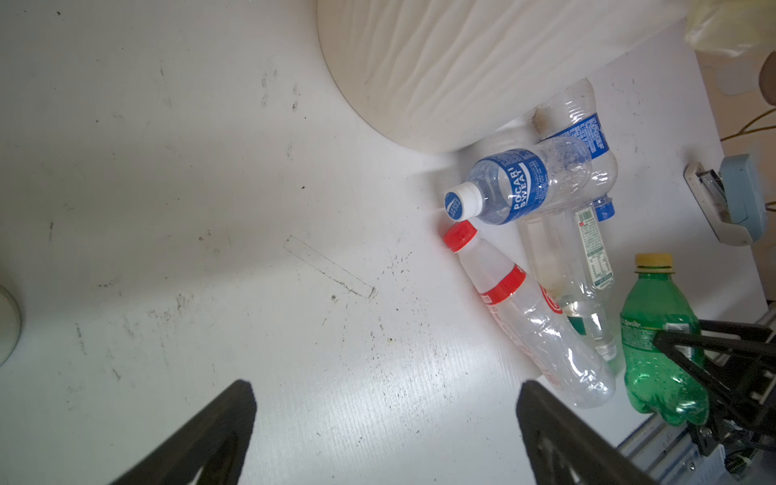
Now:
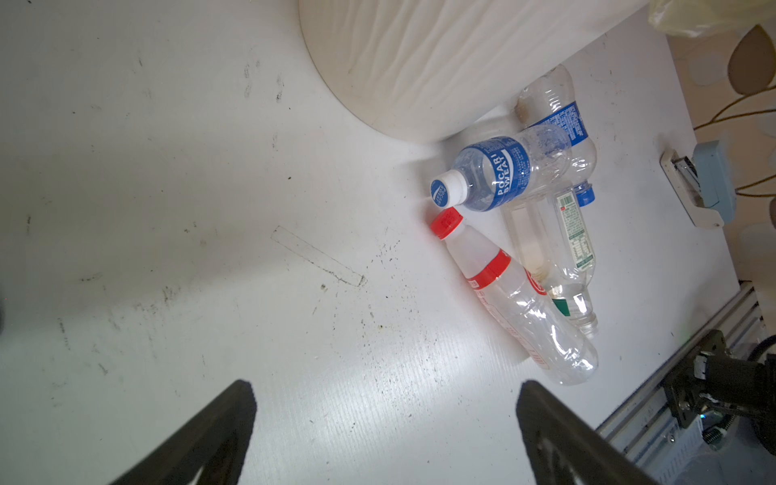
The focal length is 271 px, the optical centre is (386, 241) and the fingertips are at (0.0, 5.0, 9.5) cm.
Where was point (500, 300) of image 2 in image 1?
[513, 317]
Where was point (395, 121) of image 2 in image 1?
[411, 132]
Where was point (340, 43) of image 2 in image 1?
[358, 55]
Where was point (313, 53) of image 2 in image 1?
[330, 63]
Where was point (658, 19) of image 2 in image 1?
[695, 37]
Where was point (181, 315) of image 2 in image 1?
[193, 322]
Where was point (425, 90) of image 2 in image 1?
[442, 103]
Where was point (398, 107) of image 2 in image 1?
[414, 119]
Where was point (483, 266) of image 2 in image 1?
[497, 281]
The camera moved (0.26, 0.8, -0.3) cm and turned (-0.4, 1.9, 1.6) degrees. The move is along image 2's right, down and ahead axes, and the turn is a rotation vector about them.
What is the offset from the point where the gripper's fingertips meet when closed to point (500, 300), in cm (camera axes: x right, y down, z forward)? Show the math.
Same point in image 1: (513, 317)
Lens distortion: small, but non-square pixels can throw off triangulation
Depth ≈ 25.2 cm
Right of the camera ≈ 10.5 cm
Down from the camera ≈ 5.1 cm
From the fingertips = (right, down, depth) - fingertips = (10.5, 5.1, 25.2) - (0.0, 5.0, 9.5) = (10.5, 0.1, 15.7) cm
Between the fingers? no
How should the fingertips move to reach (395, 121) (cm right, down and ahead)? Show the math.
Same point in image 1: (411, 132)
Lens distortion: small
Corrected for the turn = (411, 132) rotated by (0.4, -1.9, -1.6) degrees = (399, 130)
Shift in y = 130 - 121 = 9 px, too small to triangulate
Depth ≈ 24.6 cm
Right of the camera ≈ 0.8 cm
Down from the camera ≈ -10.2 cm
From the fingertips = (right, down, depth) - fingertips = (0.8, -10.2, 24.6) - (0.0, 5.0, 9.5) = (0.8, -15.2, 15.1) cm
Between the fingers? no
